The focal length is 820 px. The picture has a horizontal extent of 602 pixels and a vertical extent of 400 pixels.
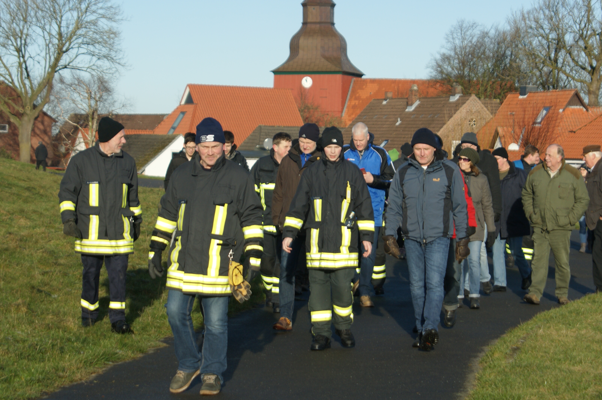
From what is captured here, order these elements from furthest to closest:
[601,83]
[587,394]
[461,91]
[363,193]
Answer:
[461,91], [601,83], [363,193], [587,394]

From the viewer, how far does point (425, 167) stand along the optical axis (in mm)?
7939

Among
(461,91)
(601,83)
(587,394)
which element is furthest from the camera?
(461,91)

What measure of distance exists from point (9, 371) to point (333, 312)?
10.4 ft

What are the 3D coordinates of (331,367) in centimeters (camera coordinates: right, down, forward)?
(26, 145, 711)

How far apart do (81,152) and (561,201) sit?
5828 mm

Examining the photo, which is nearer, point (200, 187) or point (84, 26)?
point (200, 187)

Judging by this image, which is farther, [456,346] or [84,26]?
[84,26]

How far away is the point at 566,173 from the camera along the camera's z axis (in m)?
10.3

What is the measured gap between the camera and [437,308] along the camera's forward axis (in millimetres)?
7809

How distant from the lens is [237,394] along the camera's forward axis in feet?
20.5

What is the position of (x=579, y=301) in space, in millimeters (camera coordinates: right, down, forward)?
(3574, 1303, 10397)

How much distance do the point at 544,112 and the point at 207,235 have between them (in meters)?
51.9

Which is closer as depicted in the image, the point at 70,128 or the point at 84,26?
the point at 84,26

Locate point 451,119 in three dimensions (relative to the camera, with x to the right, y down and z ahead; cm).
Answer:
(1241, -665, 6699)

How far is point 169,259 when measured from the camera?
20.6 ft

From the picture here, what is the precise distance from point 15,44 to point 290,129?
2479cm

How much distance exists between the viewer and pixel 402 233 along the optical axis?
319 inches

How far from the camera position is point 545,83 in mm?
59819

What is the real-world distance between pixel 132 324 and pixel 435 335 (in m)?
3.18

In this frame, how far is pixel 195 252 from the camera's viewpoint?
240 inches

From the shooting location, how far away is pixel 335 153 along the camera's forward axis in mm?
7726

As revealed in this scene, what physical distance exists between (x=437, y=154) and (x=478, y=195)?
86.0 inches
